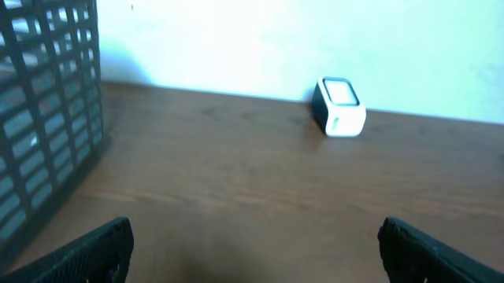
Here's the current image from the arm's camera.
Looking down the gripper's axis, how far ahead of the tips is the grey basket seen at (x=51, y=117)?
Approx. 17 cm

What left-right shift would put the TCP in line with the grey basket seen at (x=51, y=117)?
20 cm left

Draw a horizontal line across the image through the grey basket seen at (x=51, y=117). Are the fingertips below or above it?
Below

